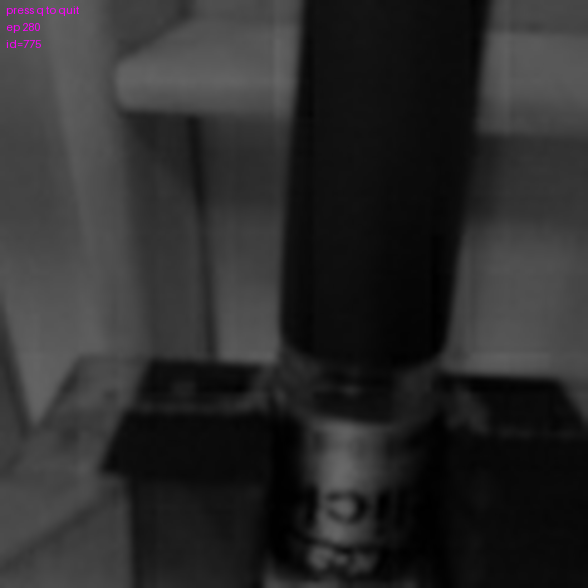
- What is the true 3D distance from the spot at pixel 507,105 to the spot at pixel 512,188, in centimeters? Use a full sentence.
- The 3D distance between the spot at pixel 507,105 and the spot at pixel 512,188 comes to 2.2 cm.
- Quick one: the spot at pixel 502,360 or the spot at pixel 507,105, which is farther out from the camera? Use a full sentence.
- Between the spot at pixel 507,105 and the spot at pixel 502,360, the object deeper in the scene is the spot at pixel 502,360.
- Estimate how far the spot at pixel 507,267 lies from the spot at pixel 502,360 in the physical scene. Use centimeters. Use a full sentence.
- The distance from the spot at pixel 502,360 to the spot at pixel 507,267 is 1.2 cm.
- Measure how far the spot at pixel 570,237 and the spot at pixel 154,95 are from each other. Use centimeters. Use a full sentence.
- Measured in 3D, the distance from the spot at pixel 570,237 to the spot at pixel 154,95 is 4.6 cm.
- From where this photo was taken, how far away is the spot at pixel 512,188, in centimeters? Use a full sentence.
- The distance between the lens and the spot at pixel 512,188 is 8.3 cm.
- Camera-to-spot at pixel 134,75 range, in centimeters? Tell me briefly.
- The depth of the spot at pixel 134,75 is 6.7 cm.
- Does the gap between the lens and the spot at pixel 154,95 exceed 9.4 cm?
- No.
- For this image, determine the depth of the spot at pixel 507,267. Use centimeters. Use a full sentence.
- The distance between the lens and the spot at pixel 507,267 is 8.6 cm.
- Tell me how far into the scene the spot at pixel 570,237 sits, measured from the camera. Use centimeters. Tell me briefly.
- The spot at pixel 570,237 sits 8.2 cm from the camera.
